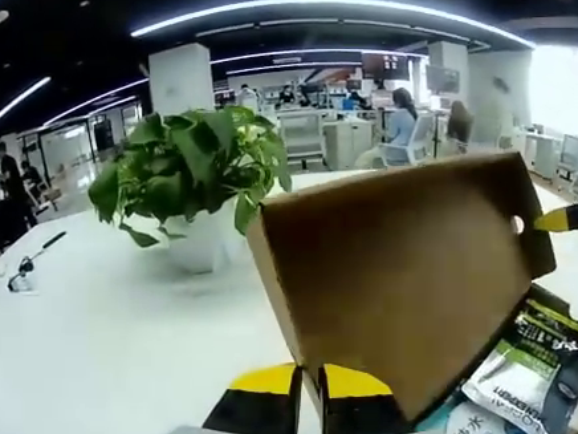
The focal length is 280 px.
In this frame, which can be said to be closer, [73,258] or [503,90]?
[73,258]

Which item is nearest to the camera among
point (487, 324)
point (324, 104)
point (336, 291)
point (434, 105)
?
point (336, 291)

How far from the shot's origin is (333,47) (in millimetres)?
5164

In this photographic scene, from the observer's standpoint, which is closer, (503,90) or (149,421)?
(149,421)

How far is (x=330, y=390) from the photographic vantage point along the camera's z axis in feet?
0.265

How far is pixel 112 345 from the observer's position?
0.331 meters

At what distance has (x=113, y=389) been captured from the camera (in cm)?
25.9

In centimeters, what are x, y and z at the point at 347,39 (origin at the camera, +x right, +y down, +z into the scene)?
(117.8, -385.8, 505.2)

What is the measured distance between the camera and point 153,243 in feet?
1.699

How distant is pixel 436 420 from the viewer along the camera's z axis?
0.164 m

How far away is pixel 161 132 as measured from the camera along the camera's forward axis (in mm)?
390

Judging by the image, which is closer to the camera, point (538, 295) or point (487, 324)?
point (487, 324)

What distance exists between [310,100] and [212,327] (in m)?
5.923

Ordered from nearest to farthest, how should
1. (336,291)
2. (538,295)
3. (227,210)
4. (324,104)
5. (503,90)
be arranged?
(336,291) < (538,295) < (227,210) < (503,90) < (324,104)

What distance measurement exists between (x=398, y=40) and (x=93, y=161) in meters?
6.773

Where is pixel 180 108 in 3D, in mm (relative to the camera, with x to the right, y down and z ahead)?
(-2111, -2115, 4851)

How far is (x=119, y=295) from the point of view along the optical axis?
0.447m

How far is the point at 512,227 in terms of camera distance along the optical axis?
0.762 feet

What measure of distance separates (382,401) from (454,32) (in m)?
5.895

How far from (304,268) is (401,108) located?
2.713 meters

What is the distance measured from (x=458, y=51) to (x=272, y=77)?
12.915 ft

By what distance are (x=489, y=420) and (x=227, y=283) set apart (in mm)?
425

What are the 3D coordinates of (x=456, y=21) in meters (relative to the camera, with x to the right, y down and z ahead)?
(2.731, -3.418, 3.252)
